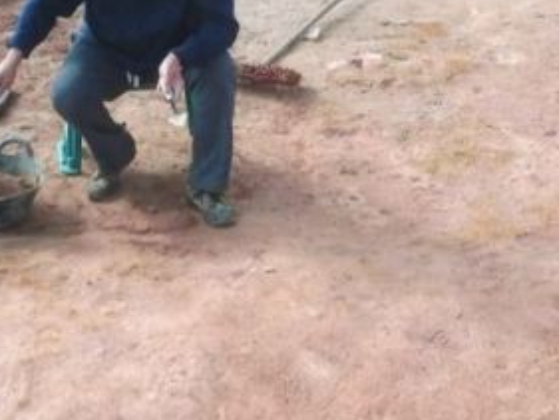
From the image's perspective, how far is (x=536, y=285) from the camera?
12.0ft

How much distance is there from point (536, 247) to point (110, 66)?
1843mm

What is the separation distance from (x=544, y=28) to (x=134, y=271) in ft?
10.4

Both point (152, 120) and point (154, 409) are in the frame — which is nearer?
point (154, 409)

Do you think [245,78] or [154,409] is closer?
[154,409]

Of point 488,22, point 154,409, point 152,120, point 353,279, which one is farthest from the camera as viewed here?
point 488,22

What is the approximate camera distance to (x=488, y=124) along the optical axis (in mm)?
4877

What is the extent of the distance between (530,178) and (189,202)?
1.44 m

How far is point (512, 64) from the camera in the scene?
5496 mm

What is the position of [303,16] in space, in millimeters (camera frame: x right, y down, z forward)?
(141, -1170, 6251)

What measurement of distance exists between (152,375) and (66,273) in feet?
2.51

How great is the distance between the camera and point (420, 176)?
4.49 m

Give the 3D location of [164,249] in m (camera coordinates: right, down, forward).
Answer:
(-0.45, 0.16, 4.01)

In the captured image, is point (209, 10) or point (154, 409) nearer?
point (154, 409)

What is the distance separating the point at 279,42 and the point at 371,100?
3.08 ft

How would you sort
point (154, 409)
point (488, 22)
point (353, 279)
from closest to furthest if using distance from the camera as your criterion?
point (154, 409) → point (353, 279) → point (488, 22)

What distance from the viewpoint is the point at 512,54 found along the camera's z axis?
18.4ft

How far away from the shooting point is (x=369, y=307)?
11.7 ft

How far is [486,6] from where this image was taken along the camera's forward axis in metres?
6.31

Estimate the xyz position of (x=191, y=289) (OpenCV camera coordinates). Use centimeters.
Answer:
(-32, 29, 369)

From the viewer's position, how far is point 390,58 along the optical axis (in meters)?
5.64

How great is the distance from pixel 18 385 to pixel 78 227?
1.12m

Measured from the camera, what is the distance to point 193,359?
10.8 ft
